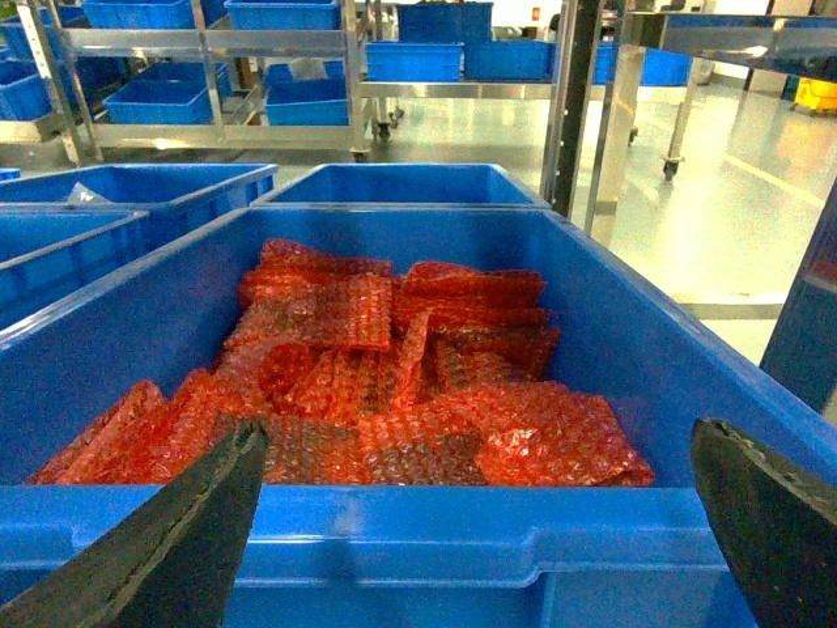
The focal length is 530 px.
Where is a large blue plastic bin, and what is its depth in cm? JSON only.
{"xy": [458, 183], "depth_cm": 100.6}
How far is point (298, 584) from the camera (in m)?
0.15
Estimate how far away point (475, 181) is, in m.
1.01
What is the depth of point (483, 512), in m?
0.15
